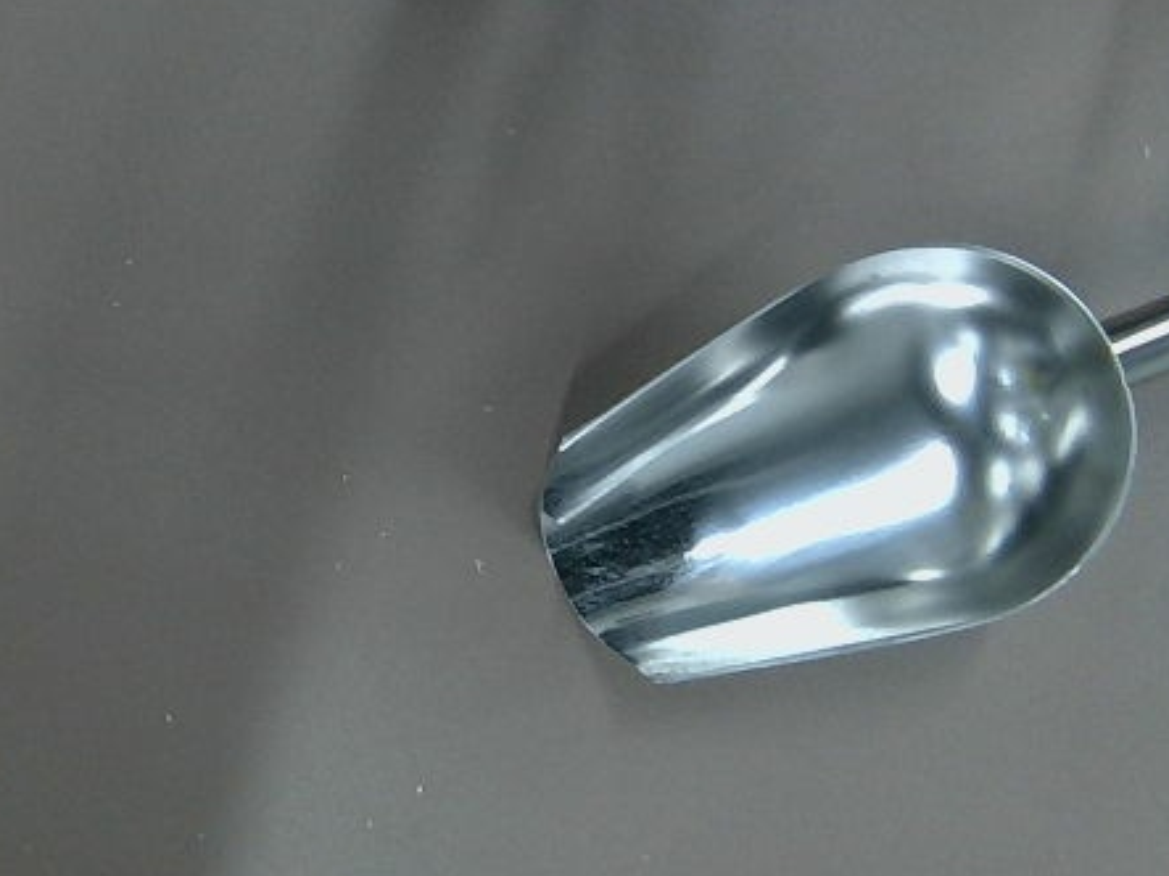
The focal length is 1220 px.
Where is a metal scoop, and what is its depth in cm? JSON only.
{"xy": [887, 457], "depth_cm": 32.0}
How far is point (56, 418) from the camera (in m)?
0.33
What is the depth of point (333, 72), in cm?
33.8
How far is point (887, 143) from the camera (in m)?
0.35
